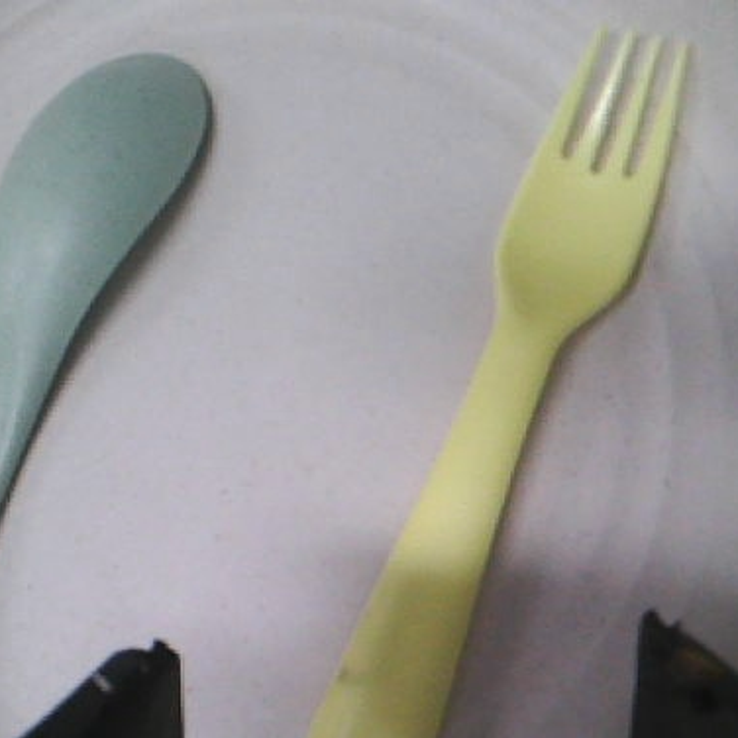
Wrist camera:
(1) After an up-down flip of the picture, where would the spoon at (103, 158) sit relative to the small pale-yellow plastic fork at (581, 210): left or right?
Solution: Left.
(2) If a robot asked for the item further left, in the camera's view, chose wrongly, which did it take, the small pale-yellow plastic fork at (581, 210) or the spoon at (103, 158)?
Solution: The small pale-yellow plastic fork.
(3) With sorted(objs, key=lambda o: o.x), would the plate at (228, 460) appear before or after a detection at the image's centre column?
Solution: Before.
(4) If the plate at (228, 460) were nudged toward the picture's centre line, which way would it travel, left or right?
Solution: Right.
